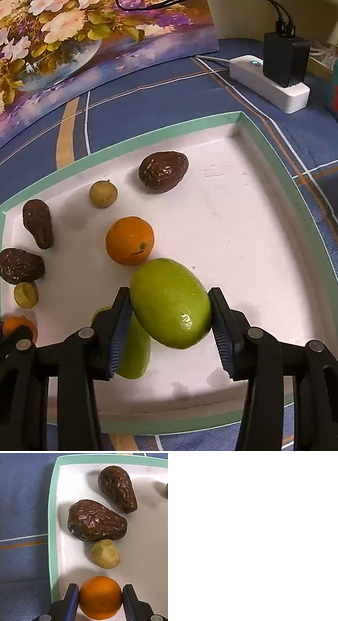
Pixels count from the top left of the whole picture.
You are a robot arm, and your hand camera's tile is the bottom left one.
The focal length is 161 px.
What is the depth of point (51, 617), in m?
0.07
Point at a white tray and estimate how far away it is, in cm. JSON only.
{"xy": [156, 460], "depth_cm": 17.2}
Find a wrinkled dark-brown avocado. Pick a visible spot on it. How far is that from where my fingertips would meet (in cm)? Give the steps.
Where the fingertips would meet: pixel (97, 586), depth ≈ 13.1 cm
Wrinkled dark-brown avocado: pixel (96, 521), depth ≈ 13.2 cm
Forward = object depth − fingertip depth = 13.2 − 13.1 = 0.1 cm
Right of the fingertips ≈ -0.1 cm
Down from the fingertips ≈ -5.4 cm
Total distance = √(forward² + right² + down²) = √(0.1² + (-0.1)² + (-5.4)²) = 5.4 cm
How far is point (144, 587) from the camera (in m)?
0.14
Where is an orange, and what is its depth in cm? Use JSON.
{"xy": [100, 598], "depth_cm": 10.5}
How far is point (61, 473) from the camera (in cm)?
16.6
